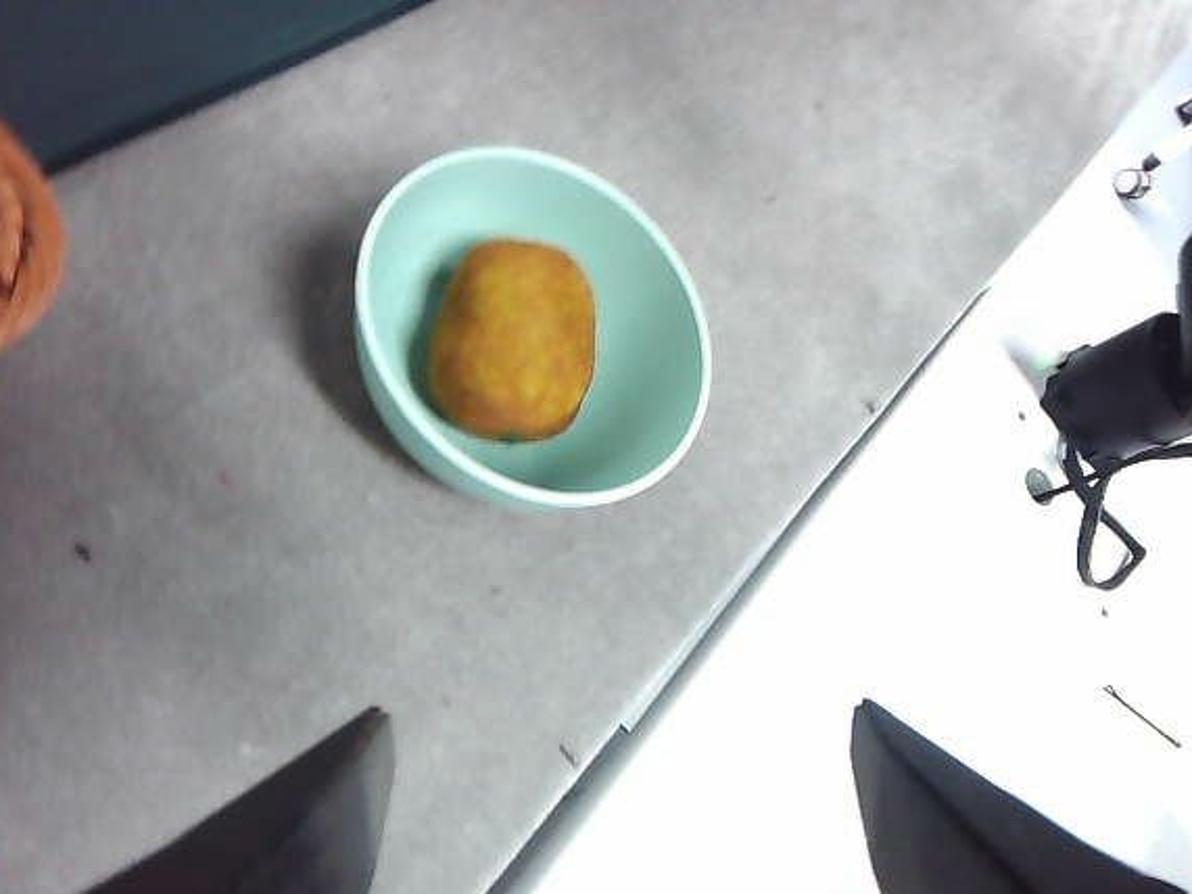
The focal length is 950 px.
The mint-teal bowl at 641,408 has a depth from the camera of 0.335 m.
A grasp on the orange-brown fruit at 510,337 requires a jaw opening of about 0.055 m.
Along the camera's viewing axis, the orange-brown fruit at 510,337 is 0.303 m out.
